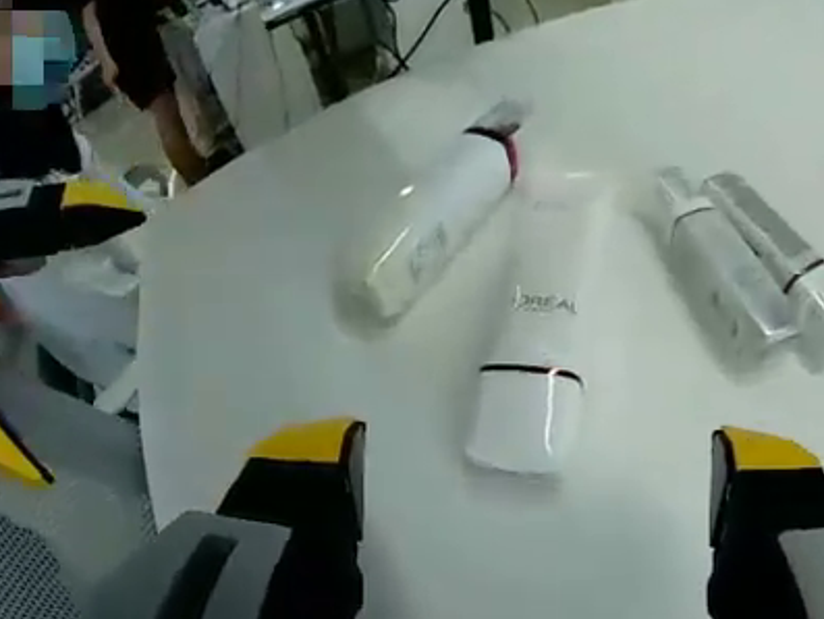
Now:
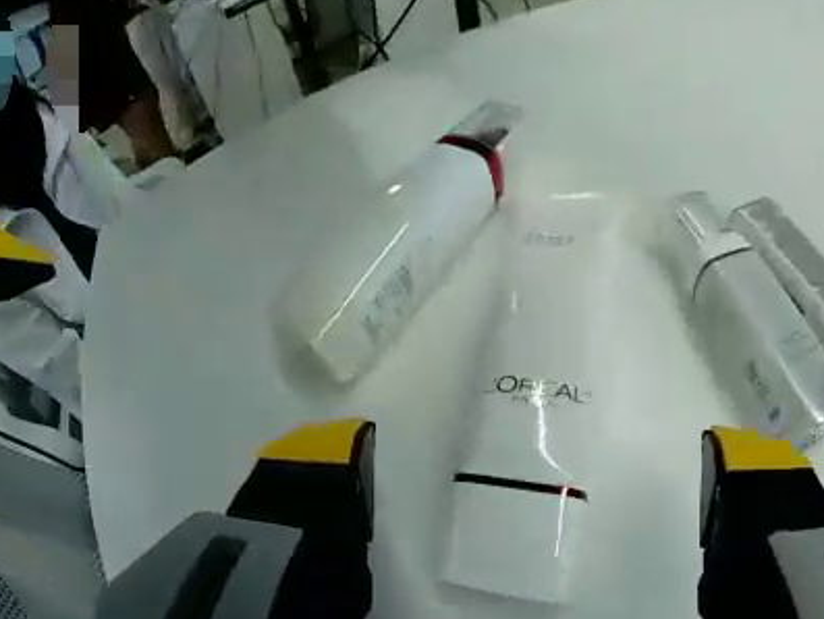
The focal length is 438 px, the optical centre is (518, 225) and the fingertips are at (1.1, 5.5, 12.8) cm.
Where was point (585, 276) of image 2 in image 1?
[581, 235]
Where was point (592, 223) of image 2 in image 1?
[589, 195]
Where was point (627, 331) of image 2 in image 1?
[616, 277]
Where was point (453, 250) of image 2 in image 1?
[473, 222]
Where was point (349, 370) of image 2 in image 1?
[394, 307]
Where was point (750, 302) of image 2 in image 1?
[712, 247]
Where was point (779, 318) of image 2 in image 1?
[736, 258]
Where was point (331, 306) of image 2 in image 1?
[381, 250]
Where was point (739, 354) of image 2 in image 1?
[705, 287]
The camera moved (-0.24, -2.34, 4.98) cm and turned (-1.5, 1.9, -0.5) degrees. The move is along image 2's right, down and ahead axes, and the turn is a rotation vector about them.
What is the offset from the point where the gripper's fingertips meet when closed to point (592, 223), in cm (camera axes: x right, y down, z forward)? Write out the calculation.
Match in image 1: (589, 195)
Lens distortion: small
With the camera's turn undone = (589, 195) rotated by (1.5, -1.9, 0.5) degrees = (575, 184)
Shift in y = 184 - 223 = -39 px
Pixels from centre = 184 - 225 = -41 px
Depth = (focal length * move down - pixels from centre * move ahead) / shift = (438 * (-2.34) - (-41) * 4.98) / (-39) = (-1024.92 - (-204.18)) / (-39) = -820.74 / (-39) = 21.0 cm
Right of the camera = (x - centre x) * depth / focal length = (592 - 518) * 21.0 / 438 = 3.5 cm
Down from the camera = (y - centre y) * depth / focal length = (223 - 225) * 21.0 / 438 = -0.1 cm
Offset = (right, down, depth) - fingertips = (3.5, -0.1, 21.0) - (1.1, 5.5, 12.8) = (2.4, -5.6, 8.2) cm
Is that point where the fingertips would close? no
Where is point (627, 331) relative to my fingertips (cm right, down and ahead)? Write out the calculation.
Match in image 1: (616, 277)
Lens distortion: small
With the camera's turn undone = (616, 277) rotated by (1.5, -1.9, 0.5) degrees = (600, 266)
Shift in y = 266 - 331 = -65 px
Pixels from centre = 266 - 225 = 41 px
Depth = (focal length * move down - pixels from centre * move ahead) / shift = (438 * (-2.34) - 41 * 4.98) / (-65) = (-1024.92 - 204.18) / (-65) = -1229.1 / (-65) = 18.9 cm
Right of the camera ≈ 4.9 cm
Down from the camera ≈ 4.7 cm
Offset = (right, down, depth) - fingertips = (4.9, 4.7, 18.9) - (1.1, 5.5, 12.8) = (3.8, -0.8, 6.1) cm
Is that point where the fingertips would close? no
